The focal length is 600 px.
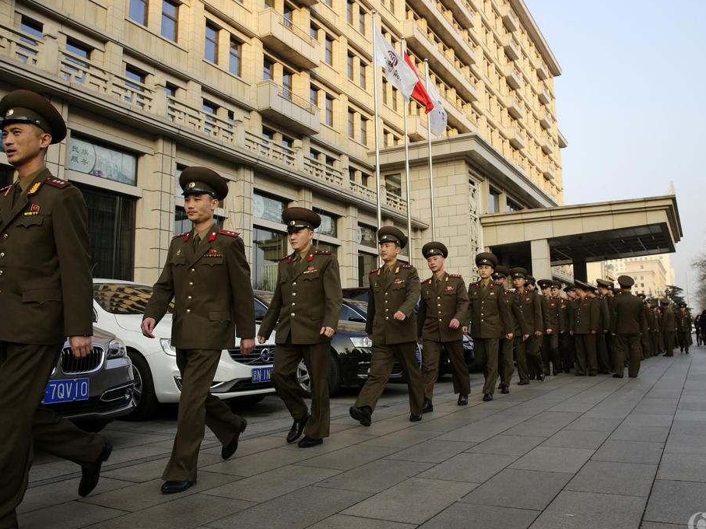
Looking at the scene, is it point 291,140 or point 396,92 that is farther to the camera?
point 396,92

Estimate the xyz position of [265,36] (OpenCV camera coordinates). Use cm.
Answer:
(-337, -885, 2340)

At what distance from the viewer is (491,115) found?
157 feet

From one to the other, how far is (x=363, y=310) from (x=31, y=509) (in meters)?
6.96

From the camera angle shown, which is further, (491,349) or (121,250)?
(121,250)

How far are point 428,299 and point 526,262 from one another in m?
36.5

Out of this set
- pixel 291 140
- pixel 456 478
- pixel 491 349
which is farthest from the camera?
pixel 291 140

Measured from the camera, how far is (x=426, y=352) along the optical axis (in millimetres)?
7355

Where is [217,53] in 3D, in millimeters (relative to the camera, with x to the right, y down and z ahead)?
(-4939, -7735, 22111)

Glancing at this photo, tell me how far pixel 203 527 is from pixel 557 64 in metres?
76.1

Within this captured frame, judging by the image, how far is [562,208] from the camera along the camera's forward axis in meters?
30.0

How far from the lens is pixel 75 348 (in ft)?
9.80

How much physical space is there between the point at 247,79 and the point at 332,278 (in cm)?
1959

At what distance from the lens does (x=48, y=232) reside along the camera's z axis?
3137 millimetres

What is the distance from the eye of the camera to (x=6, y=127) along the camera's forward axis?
3178 millimetres

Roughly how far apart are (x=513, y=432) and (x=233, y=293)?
310 centimetres

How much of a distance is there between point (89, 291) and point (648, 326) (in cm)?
1929

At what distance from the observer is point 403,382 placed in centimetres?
1102

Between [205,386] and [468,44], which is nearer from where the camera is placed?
[205,386]

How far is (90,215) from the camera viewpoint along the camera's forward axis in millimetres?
15464

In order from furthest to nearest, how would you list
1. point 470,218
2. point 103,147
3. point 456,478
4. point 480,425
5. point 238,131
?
point 470,218 → point 238,131 → point 103,147 → point 480,425 → point 456,478

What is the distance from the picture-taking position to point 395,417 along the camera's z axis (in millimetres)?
6875

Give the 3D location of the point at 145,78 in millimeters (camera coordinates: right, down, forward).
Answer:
(-6470, -5797, 18954)
